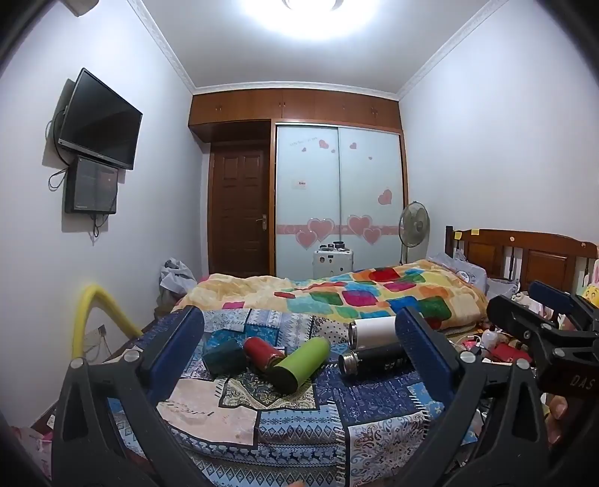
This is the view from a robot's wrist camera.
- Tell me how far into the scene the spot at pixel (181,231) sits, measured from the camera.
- Estimated at 2.29 m.
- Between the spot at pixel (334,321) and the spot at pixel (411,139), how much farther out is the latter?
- I'd say 1.38 m.
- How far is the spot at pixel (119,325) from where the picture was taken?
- The camera is 1.09 m from the spot at pixel (119,325).
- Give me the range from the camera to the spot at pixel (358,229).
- That's 2.42 m.
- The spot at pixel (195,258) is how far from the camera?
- About 2.69 m.
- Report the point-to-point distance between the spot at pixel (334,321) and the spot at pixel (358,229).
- About 1.75 m, straight-line.
